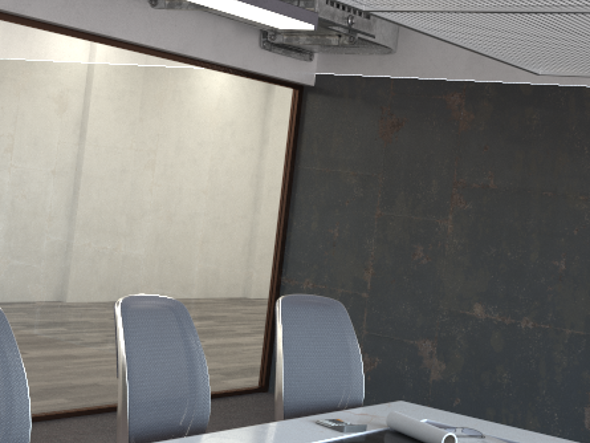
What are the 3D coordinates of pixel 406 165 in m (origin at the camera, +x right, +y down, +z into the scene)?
(0.82, -0.42, 8.77)

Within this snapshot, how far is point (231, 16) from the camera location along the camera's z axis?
7507mm

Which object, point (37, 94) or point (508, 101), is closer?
point (37, 94)

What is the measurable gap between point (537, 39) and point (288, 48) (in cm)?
440

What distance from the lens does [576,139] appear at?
807 centimetres

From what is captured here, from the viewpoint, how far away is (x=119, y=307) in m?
4.27

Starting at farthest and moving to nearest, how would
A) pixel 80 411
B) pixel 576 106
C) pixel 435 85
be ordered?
pixel 435 85, pixel 576 106, pixel 80 411

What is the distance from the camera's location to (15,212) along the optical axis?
6947 millimetres

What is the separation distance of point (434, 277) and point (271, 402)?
5.12ft

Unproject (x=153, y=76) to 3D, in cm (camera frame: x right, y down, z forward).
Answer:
(-95, -98, 783)

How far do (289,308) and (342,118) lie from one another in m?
4.13

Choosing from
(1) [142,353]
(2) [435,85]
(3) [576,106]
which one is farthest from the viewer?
(2) [435,85]

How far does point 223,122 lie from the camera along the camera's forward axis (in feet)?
28.0

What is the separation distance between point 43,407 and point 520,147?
3.69 m

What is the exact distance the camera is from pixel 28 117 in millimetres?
6940

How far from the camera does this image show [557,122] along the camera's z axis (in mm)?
8145

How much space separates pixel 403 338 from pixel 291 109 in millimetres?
1988

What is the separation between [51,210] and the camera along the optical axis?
23.6 ft

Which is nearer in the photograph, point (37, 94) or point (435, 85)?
point (37, 94)

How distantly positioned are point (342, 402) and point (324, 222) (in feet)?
13.1

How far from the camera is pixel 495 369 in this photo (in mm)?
8332

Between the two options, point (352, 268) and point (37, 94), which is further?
point (352, 268)

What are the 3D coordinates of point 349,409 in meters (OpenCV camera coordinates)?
(0.24, 0.83, 5.27)
